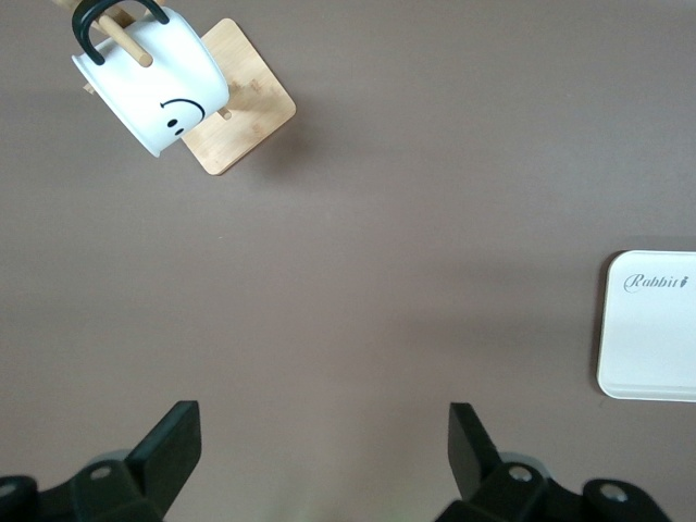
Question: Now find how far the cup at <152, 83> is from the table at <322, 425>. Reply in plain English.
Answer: Taking depth into account, the table at <322, 425> and the cup at <152, 83> are 53.0 centimeters apart.

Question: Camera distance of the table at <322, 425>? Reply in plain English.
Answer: The z-distance from the camera to the table at <322, 425> is 66.1 centimeters.

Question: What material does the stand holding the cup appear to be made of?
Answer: Light-coloured wood

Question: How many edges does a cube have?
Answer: Twelve edges

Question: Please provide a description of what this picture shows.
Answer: A white cup with a dark handle and a smiling face hangs on a stand at the upper left of a plain greyish-brown surface, with a white object at the right and two black gripper fingers at the bottom.

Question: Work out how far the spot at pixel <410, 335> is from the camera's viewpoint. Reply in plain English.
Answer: The distance between the camera and the spot at pixel <410, 335> comes out to 63.4 centimeters.

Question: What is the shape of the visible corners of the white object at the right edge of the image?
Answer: Rounded

